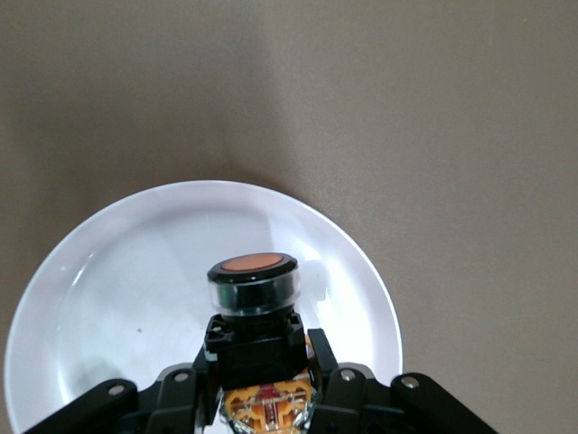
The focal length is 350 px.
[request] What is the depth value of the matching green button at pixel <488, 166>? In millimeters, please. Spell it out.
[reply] Not in frame.
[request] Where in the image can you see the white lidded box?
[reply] Can't see any white lidded box.
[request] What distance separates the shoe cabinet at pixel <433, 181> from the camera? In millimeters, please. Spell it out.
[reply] No shoe cabinet visible.
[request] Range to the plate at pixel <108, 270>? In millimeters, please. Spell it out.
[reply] One hundred fifty-nine millimetres.
